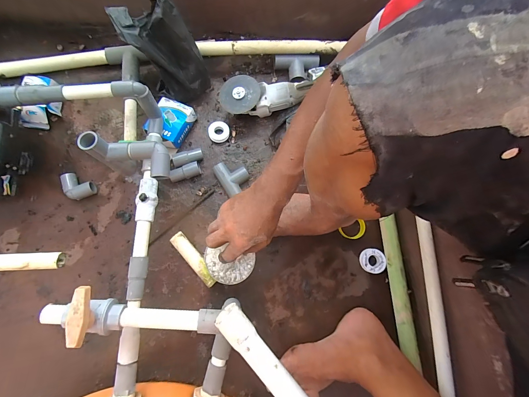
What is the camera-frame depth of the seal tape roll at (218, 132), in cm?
67.3
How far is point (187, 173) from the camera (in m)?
0.632
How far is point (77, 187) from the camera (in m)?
0.623
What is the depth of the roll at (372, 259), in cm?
59.5
